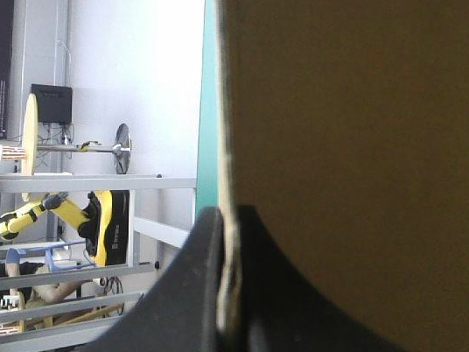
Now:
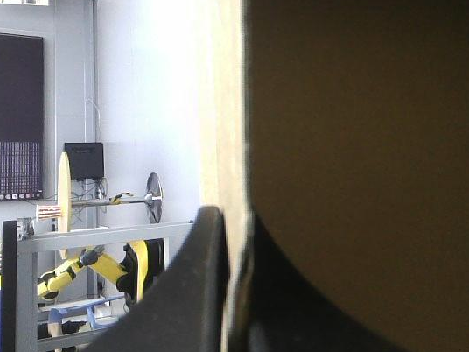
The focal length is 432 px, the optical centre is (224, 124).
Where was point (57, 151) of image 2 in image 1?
[23, 92]
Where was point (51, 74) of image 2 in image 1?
[21, 10]
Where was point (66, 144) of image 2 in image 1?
[33, 86]
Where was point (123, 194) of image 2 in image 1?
[91, 143]
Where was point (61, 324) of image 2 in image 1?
[19, 264]
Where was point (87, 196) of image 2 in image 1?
[53, 141]
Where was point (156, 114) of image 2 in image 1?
[130, 64]
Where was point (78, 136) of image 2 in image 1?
[46, 78]
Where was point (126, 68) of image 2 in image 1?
[102, 13]
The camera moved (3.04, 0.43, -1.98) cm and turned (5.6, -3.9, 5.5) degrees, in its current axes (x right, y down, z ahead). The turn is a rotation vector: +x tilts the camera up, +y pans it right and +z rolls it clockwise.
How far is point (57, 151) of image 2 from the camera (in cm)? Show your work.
Match in image 1: (23, 92)
Lens distortion: small
Without the rotation = (23, 92) rotated by (-5.6, 3.9, -5.5) degrees = (58, 152)
Parallax in x = 58 - 57 = 1 px, too small to triangulate
Depth by eye ≈ 563.3 cm
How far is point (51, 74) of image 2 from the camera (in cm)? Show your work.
Match in image 1: (21, 10)
Lens distortion: small
Without the rotation = (21, 10) rotated by (-5.6, 3.9, -5.5) degrees = (52, 74)
Parallax in x = 52 - 51 = 1 px, too small to triangulate
Depth by eye ≈ 572.5 cm
